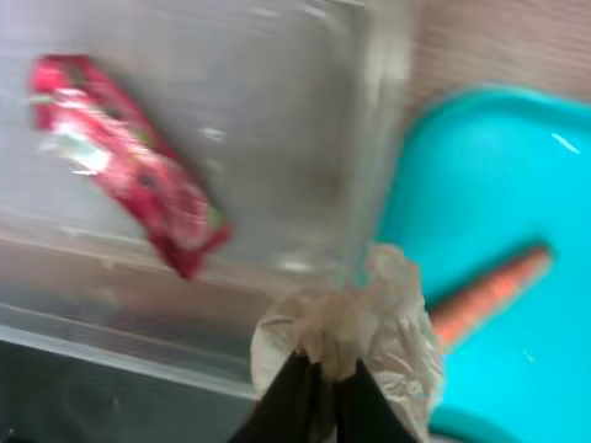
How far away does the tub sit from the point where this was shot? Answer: 22.7 cm
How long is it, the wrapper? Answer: 14.6 cm
